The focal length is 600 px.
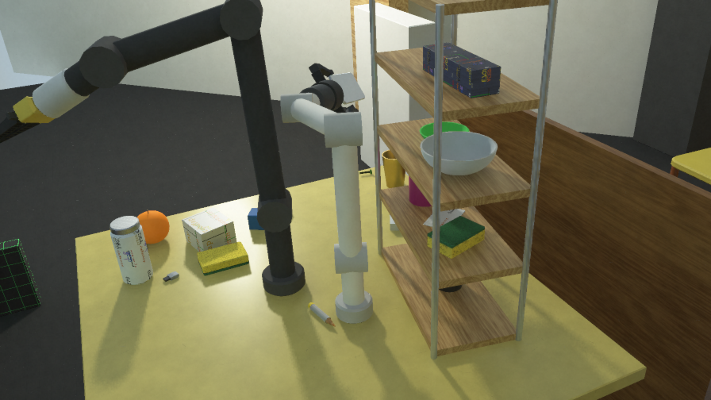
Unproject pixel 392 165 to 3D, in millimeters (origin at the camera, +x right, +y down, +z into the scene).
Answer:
(99, -92, 1611)

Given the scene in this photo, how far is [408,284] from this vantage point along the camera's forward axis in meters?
1.24

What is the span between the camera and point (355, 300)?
1153 mm

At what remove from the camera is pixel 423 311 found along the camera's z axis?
116.5 cm

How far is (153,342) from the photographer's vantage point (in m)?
1.15

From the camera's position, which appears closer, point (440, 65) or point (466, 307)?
point (440, 65)

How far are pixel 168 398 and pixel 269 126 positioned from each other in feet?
1.65

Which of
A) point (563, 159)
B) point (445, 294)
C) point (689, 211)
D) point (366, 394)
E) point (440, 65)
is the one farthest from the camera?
point (563, 159)

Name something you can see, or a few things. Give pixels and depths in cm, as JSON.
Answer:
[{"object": "jar", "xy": [131, 250], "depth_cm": 126.7}, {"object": "sponge", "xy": [222, 258], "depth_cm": 134.6}, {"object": "box", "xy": [209, 230], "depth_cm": 138.3}, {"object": "cup", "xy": [393, 171], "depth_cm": 162.1}]

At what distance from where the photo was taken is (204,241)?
1381mm

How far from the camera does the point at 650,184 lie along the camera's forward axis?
1149mm

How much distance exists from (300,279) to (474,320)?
1.193 ft

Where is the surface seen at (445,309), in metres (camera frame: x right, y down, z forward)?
(0.175, 0.211, 1.168)

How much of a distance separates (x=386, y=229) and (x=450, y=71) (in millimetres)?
593

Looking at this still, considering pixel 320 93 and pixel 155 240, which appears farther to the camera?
pixel 155 240

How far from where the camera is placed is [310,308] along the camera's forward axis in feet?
3.94

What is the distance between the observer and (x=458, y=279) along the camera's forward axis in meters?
1.01

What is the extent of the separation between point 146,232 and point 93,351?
35.2 centimetres
